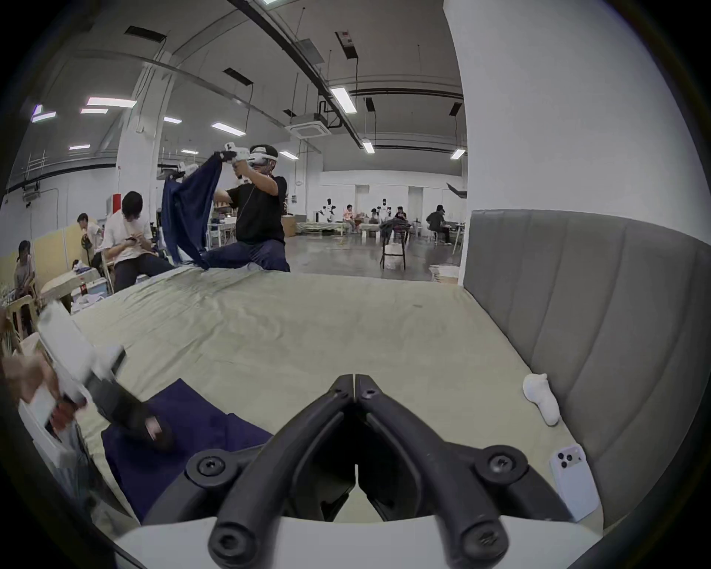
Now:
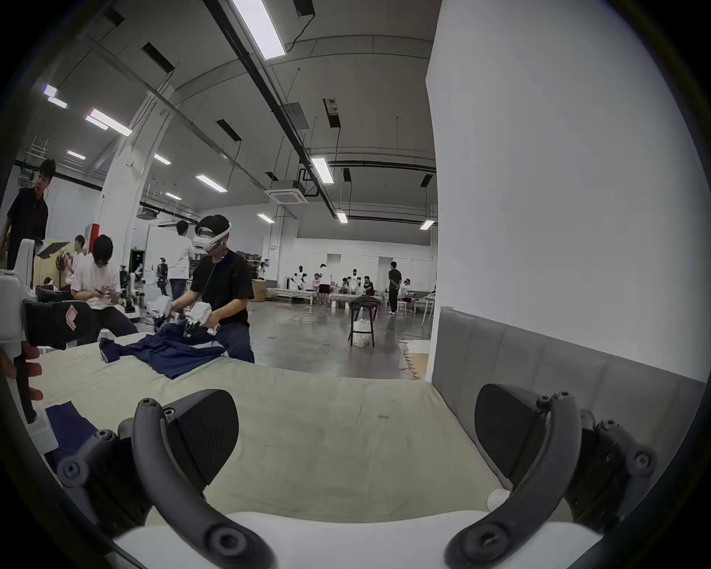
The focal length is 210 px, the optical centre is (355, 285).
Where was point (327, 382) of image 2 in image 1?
[362, 282]
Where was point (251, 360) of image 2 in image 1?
[288, 270]
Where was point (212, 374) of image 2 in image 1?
[252, 282]
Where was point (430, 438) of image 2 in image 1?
[462, 326]
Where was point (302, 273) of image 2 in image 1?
[331, 206]
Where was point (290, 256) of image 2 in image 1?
[317, 190]
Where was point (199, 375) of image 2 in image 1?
[239, 284]
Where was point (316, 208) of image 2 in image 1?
[340, 140]
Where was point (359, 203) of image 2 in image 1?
[385, 133]
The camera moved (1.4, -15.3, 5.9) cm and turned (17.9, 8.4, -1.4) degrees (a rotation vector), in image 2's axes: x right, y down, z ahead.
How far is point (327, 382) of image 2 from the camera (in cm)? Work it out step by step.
In image 1: (362, 282)
Lens distortion: too large to triangulate
Estimated depth ≈ 90.1 cm
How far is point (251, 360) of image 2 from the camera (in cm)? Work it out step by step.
In image 1: (288, 270)
Lens distortion: too large to triangulate
Estimated depth ≈ 109.0 cm
